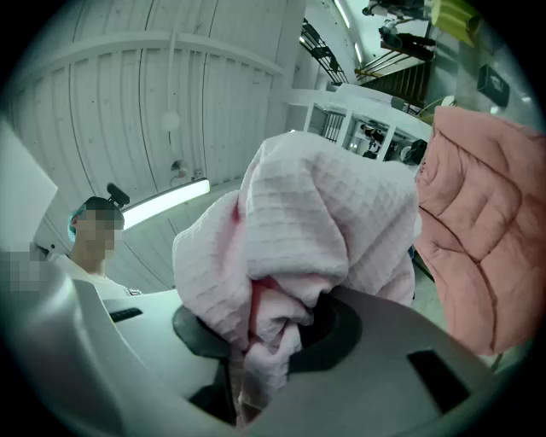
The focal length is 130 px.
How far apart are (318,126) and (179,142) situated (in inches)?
69.69

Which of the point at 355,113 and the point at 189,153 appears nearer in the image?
the point at 355,113

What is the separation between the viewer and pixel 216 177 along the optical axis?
1984mm

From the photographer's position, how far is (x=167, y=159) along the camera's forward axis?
123.7cm

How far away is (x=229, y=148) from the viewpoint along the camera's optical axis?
184.8 centimetres

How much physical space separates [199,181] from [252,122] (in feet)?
4.334

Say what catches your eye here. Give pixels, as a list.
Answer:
- seat [486,213]
- cloth [315,230]

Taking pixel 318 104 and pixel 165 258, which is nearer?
pixel 318 104

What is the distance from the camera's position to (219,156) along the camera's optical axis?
5.944ft

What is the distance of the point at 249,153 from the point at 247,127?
1.501 feet

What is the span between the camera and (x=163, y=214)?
5.141 ft

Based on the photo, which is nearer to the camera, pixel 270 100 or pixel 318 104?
pixel 318 104

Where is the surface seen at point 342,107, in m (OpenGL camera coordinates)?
(0.700, 1.052, -0.956)

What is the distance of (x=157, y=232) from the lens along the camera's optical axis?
1605 millimetres

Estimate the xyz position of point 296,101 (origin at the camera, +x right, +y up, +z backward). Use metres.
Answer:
(0.397, 1.794, -1.626)

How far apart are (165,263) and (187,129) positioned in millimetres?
2301

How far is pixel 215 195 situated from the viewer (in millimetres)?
2018

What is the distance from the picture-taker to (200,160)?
1596 millimetres
